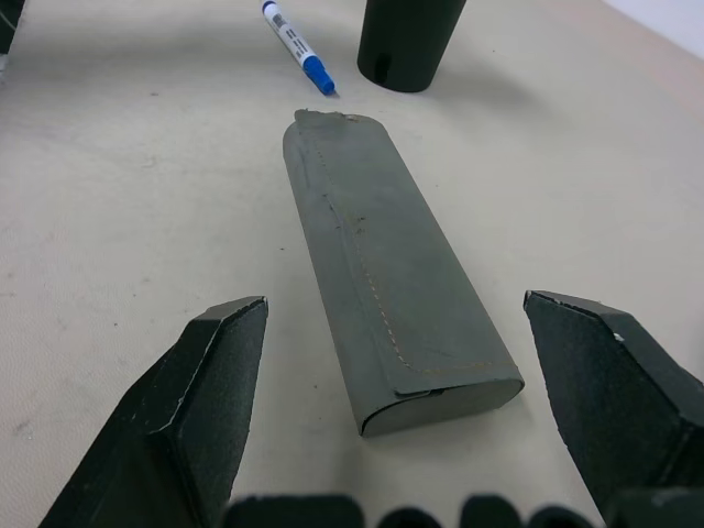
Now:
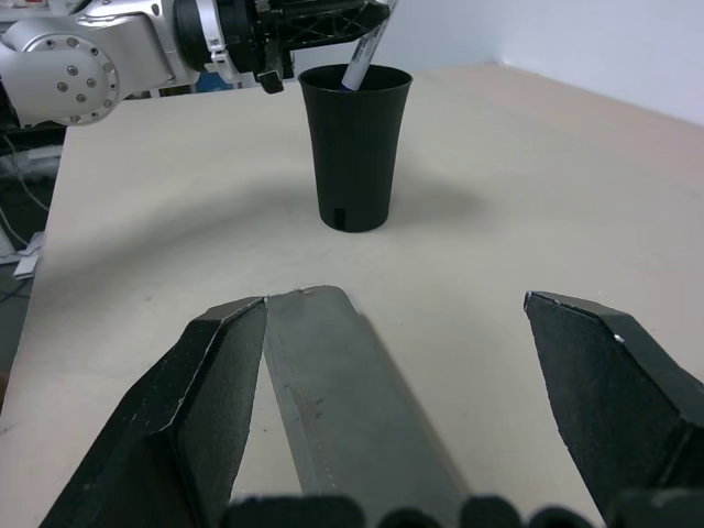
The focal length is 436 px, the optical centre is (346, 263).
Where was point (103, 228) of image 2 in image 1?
[89, 25]
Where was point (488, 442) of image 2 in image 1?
[503, 328]
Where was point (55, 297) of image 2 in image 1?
[22, 84]
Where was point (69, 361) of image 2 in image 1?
[36, 154]
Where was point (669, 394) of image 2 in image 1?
on the gripper
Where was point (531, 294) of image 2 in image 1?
on the gripper
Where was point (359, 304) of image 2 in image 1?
hidden
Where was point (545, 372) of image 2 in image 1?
on the gripper
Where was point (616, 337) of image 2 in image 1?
on the gripper
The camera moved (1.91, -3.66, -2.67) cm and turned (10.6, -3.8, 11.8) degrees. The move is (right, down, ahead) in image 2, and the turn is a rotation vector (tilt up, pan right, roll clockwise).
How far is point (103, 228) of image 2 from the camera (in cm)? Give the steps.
Match in image 1: (89, 25)
Lens distortion: small
Without the rotation = (89, 25) rotated by (-10.6, 3.8, -11.8) degrees = (111, 174)
Parallax in y = 174 - 228 = -54 px
Pixels from centre = 174 - 263 = -89 px
Depth = (focal length * move down - pixels from centre * move ahead) / parallax = (436 * (-3.66) - (-89) * (-2.67)) / (-54) = (-1595.76 - 237.63) / (-54) = -1833.39 / (-54) = 34.0 cm
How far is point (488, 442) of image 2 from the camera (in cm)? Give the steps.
Match in image 1: (503, 328)
Lens distortion: small
Without the rotation = (503, 328) rotated by (-10.6, 3.8, -11.8) degrees = (563, 377)
Parallax in x = 563 - 488 = 75 px
Pixels from centre = 563 - 346 = 217 px
Depth = (focal length * move right - pixels from centre * move ahead) / parallax = (436 * 1.91 - 217 * (-2.67)) / 75 = (832.76 - (-579.39)) / 75 = 1412.15 / 75 = 18.8 cm
